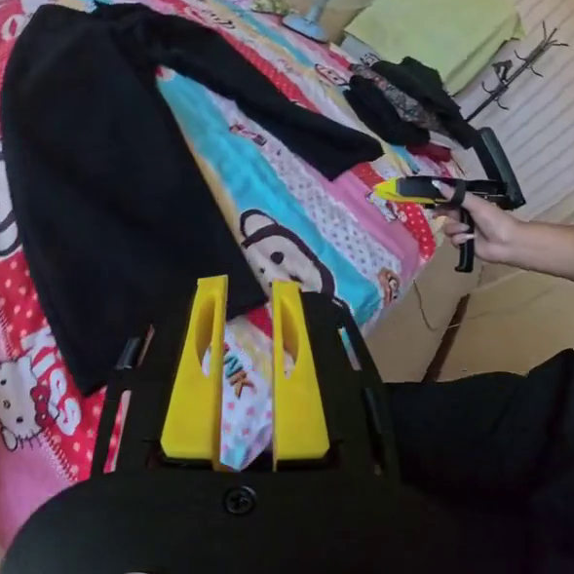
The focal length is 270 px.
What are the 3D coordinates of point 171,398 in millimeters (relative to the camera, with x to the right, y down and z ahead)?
(-32, 31, 69)

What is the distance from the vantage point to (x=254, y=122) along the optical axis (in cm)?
46.3

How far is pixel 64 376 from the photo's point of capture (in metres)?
0.179

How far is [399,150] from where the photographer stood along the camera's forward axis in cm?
72.3

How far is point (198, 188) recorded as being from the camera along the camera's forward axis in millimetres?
310

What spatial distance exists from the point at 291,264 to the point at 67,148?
0.316 meters

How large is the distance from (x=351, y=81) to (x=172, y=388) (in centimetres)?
95.4

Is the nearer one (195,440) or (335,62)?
(195,440)

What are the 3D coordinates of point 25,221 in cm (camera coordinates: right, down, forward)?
(-26.5, -6.9, 19.5)

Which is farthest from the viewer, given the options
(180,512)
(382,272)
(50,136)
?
(382,272)

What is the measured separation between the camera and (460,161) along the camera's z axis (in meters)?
1.034

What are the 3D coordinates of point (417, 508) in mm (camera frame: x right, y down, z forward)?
(31, 48, 46)

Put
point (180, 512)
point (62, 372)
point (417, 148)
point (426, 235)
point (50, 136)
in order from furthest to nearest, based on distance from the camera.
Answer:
point (417, 148) > point (426, 235) > point (50, 136) > point (62, 372) > point (180, 512)

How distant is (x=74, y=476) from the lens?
0.148 meters

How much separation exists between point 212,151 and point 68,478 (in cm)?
42.6

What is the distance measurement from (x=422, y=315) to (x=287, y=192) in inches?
52.81

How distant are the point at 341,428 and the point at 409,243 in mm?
493

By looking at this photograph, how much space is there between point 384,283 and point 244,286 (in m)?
0.218

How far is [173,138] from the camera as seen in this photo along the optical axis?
31.1 cm

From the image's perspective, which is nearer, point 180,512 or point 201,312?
point 180,512

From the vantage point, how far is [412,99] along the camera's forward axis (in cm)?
62.6

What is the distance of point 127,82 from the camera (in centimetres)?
29.6
